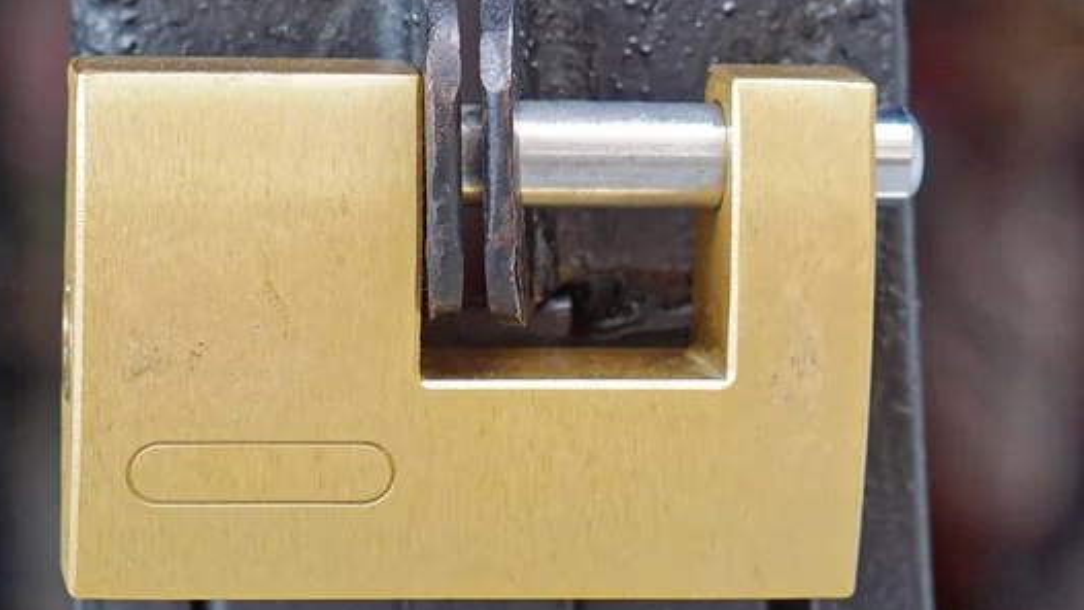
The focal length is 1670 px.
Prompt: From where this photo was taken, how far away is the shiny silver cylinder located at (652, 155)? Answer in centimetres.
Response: Around 16.6cm.

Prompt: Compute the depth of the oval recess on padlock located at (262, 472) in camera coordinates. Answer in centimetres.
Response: It's roughly 17.0cm from the lens.

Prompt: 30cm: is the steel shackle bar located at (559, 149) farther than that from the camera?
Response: nope

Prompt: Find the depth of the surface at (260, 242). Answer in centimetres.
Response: The surface at (260, 242) sits about 16.7cm away.

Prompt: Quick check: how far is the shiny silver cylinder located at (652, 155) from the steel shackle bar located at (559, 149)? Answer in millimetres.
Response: 10mm

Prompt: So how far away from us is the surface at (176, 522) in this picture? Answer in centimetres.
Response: Roughly 17.0cm.

